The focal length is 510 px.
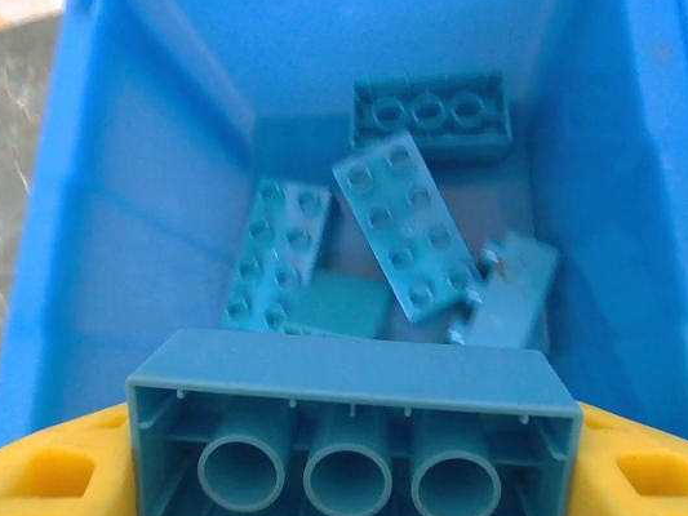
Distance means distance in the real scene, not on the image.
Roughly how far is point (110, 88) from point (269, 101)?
0.273ft

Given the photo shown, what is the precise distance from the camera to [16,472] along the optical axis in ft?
0.234

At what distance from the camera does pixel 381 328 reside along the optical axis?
0.626ft

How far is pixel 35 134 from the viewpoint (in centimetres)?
26.8

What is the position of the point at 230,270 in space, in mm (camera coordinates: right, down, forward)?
(-46, 5, 208)

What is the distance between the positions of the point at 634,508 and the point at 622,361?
6.5cm

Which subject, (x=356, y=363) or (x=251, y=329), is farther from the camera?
(x=251, y=329)

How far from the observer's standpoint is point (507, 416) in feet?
0.273

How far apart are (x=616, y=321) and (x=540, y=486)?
0.191 ft

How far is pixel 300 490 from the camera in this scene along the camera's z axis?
0.304ft

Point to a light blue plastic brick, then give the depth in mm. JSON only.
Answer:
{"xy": [353, 427], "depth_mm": 82}

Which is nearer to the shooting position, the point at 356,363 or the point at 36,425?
the point at 356,363

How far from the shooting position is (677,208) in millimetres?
95

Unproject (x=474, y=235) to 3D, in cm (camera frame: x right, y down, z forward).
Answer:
(5.3, -0.9, 20.5)

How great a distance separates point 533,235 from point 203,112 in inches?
5.41

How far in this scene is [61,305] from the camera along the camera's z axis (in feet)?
0.398

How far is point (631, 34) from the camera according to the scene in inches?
4.14

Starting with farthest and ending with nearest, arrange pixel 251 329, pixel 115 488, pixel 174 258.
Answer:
pixel 251 329, pixel 174 258, pixel 115 488
